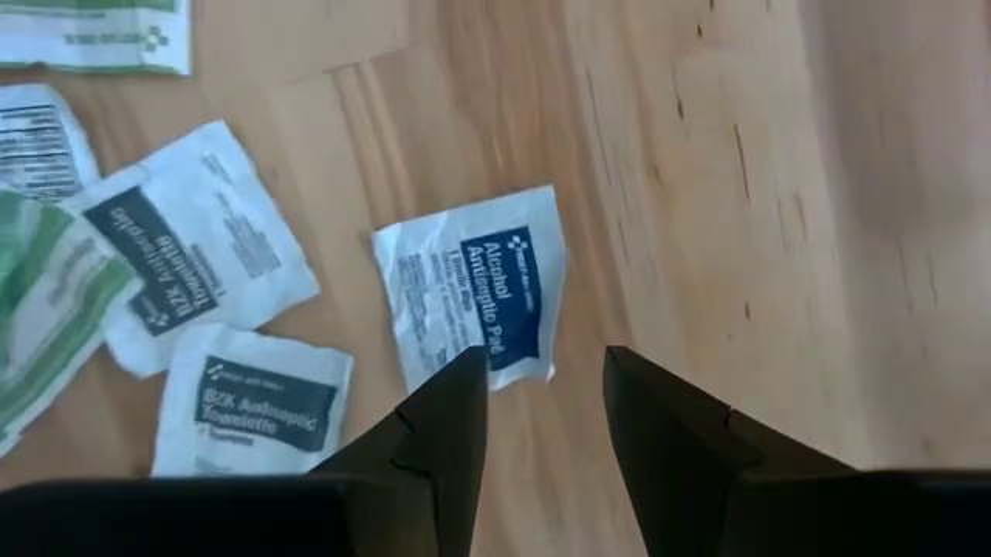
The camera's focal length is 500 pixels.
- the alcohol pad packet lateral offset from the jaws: left 2.0 cm
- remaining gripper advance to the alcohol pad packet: 3.1 cm
